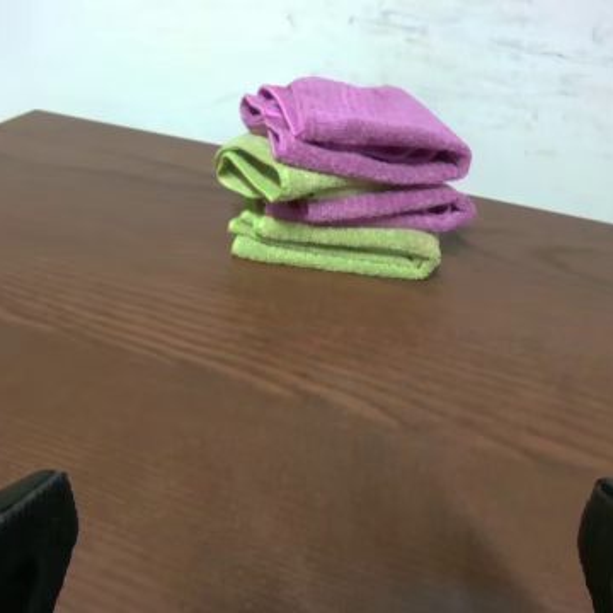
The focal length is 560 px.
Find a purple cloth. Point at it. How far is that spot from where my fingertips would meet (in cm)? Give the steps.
Where the fingertips would meet: pixel (319, 503), depth ≈ 9.5 cm
Purple cloth: pixel (348, 130), depth ≈ 36.7 cm
Ahead = object depth − fingertip depth = 36.7 − 9.5 = 27.2 cm
Right of the fingertips ≈ 1.6 cm
Down from the fingertips ≈ -15.1 cm
Straight-line distance = √(ahead² + right² + down²) = √(27.2² + 1.6² + (-15.1)²) = 31.2 cm
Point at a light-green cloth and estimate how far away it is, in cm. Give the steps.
Location: (382, 252)
Edge pixels: (229, 227), (438, 263)
Size in the image = √((438 − 229)² + (263 − 227)²) = 212 px
Physical size ≈ 16.4 cm
Depth = focal length × physical size / size in the image = 560 × 16.4 / 212 = 43.3 cm
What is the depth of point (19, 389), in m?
0.31
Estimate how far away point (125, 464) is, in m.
0.28
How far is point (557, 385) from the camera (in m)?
0.35
